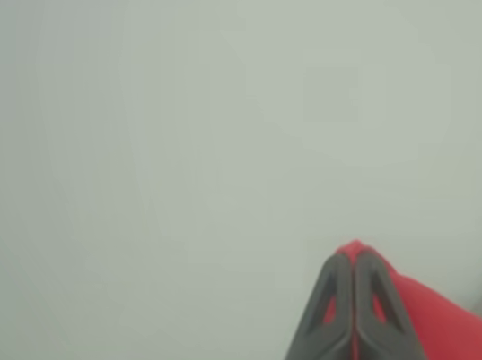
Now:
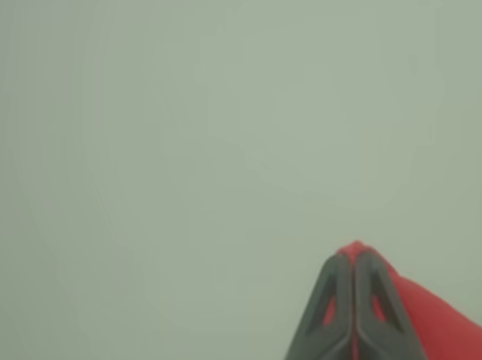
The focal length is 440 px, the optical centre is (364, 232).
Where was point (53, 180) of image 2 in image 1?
[70, 76]
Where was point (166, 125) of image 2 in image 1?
[185, 27]
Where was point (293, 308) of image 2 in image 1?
[306, 229]
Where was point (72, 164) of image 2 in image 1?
[89, 60]
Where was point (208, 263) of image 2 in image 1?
[224, 176]
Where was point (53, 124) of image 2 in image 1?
[71, 16]
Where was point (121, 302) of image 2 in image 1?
[137, 207]
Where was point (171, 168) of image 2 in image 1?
[190, 73]
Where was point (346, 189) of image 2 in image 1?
[366, 111]
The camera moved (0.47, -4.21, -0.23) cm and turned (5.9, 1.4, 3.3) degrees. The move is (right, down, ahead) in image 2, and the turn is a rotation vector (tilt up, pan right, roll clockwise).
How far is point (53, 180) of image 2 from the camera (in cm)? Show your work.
Same point in image 1: (70, 76)
Lens distortion: too large to triangulate
Depth by eye: about 44.3 cm
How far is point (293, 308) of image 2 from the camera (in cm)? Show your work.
Same point in image 1: (306, 229)
Lens distortion: small
With the camera's turn undone = (306, 229) rotated by (-5.9, -1.4, -3.3) degrees = (296, 278)
Disparity in y = 278 - 308 = -30 px
Pixels from centre = 278 - 232 = 46 px
Depth = (focal length * move down - pixels from centre * move ahead) / disparity = (440 * (-4.21) - 46 * (-0.23)) / (-30) = (-1852.4 - (-10.58)) / (-30) = -1841.82 / (-30) = 61.4 cm
